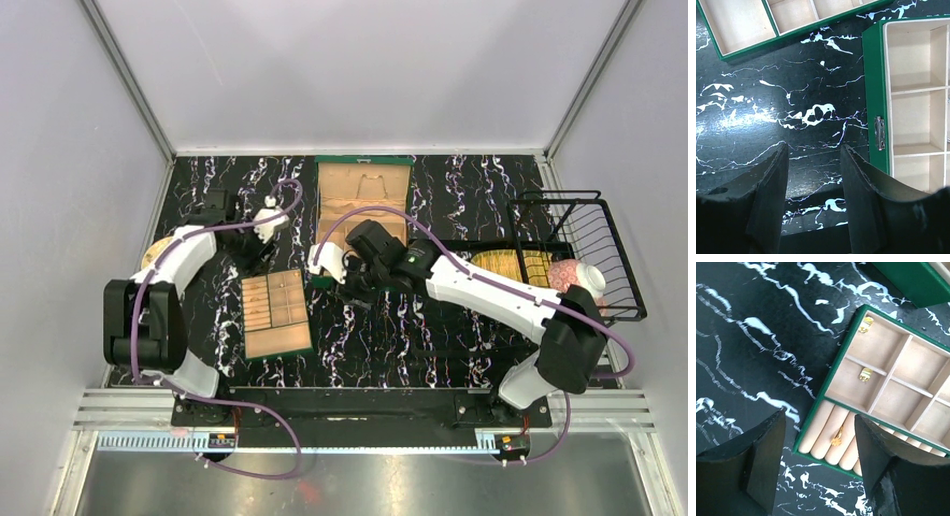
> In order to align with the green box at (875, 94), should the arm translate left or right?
right
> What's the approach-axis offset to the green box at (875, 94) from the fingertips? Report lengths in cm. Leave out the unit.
10.3
